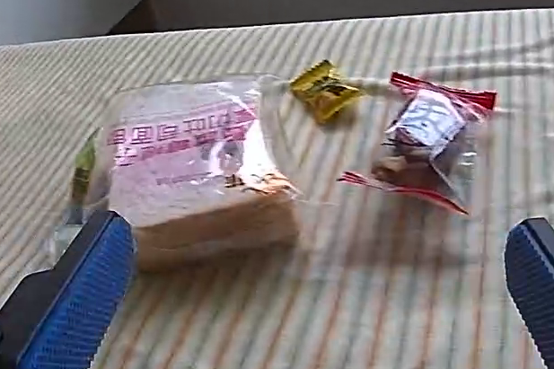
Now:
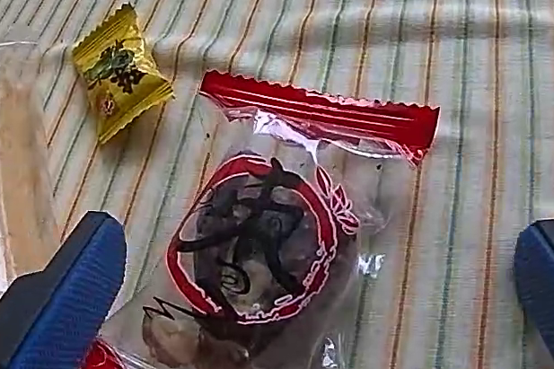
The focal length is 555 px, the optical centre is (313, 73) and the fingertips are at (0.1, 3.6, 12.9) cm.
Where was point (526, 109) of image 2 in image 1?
[540, 101]
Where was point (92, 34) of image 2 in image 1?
[302, 75]
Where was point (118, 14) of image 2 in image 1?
[319, 66]
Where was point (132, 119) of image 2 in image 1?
[338, 109]
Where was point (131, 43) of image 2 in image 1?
[333, 77]
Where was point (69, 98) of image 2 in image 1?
[292, 104]
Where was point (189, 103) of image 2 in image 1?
[368, 105]
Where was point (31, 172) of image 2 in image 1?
[282, 131]
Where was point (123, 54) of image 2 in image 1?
[333, 79]
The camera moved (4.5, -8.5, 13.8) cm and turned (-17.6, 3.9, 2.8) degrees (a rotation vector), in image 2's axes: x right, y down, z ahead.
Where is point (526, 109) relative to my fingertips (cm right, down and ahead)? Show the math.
Same point in image 1: (540, 101)
Lens distortion: noticeable, but triangulation still works here
With the camera's turn undone = (540, 101) rotated by (17.6, -3.9, -2.8) degrees = (501, -82)
Shift in y = -82 - 109 = -191 px
Pixels from centre = -82 - 73 = -155 px
Depth = (focal length * move down - pixels from centre * move ahead) / shift = (555 * (-8.5) - (-155) * 13.8) / (-191) = (-4717.5 - (-2139)) / (-191) = -2578.5 / (-191) = 13.5 cm
Right of the camera: about 5.5 cm
Down from the camera: about 0.9 cm
Offset = (right, down, depth) - fingertips = (5.5, 0.9, 13.5) - (0.1, 3.6, 12.9) = (5.4, -2.7, 0.6) cm
Is that point where the fingertips would close? no
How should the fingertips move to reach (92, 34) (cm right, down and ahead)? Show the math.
Same point in image 1: (302, 75)
Lens distortion: too large to triangulate
Depth: about 17.7 cm
Right of the camera: about -7.5 cm
Down from the camera: about -1.3 cm
Offset = (right, down, depth) - fingertips = (-7.5, -1.3, 17.7) - (0.1, 3.6, 12.9) = (-7.6, -4.9, 4.8) cm
Is that point where the fingertips would close? no
